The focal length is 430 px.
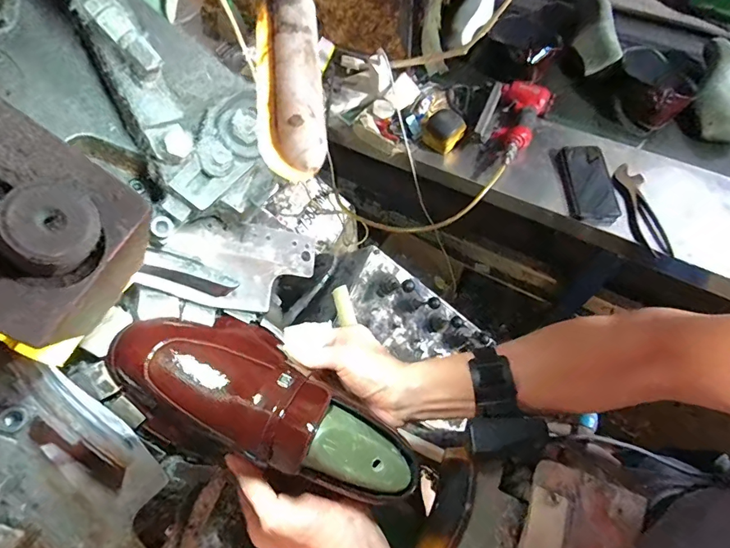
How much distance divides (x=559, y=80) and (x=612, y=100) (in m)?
0.123

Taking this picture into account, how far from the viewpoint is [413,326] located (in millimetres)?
795

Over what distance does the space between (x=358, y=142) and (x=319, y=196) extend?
0.519 feet

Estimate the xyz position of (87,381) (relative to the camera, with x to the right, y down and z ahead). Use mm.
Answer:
(-213, 83, 330)

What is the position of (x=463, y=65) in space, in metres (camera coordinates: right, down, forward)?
(0.234, -0.497, 1.024)

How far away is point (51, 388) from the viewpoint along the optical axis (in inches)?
11.22

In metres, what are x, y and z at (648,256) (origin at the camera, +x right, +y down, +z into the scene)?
(0.511, -0.032, 0.775)

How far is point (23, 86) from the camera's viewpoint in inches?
11.28

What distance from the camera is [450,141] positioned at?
34.38 inches

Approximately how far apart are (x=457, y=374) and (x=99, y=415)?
0.300m

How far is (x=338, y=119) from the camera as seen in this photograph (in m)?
0.944

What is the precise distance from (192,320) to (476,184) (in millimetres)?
655

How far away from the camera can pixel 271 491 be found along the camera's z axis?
35.6 centimetres

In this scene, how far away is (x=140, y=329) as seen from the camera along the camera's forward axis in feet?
1.156

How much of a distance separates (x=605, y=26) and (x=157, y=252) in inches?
43.06

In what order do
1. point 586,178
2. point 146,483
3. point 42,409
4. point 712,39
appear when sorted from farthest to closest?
point 712,39, point 586,178, point 146,483, point 42,409

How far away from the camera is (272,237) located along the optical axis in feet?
1.430

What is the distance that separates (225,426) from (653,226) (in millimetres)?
815

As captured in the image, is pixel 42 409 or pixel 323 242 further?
pixel 323 242

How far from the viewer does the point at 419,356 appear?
0.790 metres

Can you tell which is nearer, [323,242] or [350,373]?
[350,373]

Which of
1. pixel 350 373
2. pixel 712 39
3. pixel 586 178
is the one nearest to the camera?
pixel 350 373

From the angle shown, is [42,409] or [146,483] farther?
[146,483]
